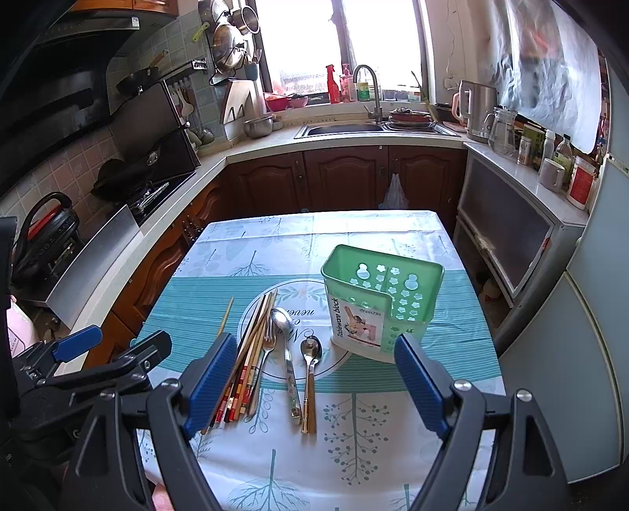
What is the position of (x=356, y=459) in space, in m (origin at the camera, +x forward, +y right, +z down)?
(0.217, 0.047, 0.222)

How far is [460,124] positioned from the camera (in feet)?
3.223

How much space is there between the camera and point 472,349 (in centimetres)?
29.3

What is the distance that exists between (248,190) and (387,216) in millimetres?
714

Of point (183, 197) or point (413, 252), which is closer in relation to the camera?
point (413, 252)

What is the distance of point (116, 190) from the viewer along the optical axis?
0.605 metres

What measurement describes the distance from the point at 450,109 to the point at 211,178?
130.3cm

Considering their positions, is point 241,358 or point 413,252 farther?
point 413,252

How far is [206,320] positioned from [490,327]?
3.220 ft

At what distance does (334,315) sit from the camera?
0.954 ft

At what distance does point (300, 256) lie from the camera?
506 millimetres

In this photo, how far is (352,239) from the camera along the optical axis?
524mm

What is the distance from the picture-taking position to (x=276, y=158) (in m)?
0.937

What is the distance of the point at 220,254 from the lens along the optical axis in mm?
556

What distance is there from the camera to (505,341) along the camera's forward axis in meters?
0.656

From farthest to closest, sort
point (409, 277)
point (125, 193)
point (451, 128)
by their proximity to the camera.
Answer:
1. point (451, 128)
2. point (125, 193)
3. point (409, 277)

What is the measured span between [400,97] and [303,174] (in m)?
0.928

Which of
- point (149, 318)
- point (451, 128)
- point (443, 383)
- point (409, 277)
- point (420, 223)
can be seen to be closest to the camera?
point (443, 383)

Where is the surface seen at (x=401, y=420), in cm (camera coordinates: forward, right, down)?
(24.4, 10.6, 18.6)

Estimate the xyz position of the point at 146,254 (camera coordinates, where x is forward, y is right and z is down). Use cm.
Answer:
(52.3, -45.1, -4.3)

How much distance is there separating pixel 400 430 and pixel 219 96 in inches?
52.67

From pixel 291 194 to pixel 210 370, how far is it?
1036 millimetres

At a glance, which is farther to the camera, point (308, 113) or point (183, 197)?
point (308, 113)
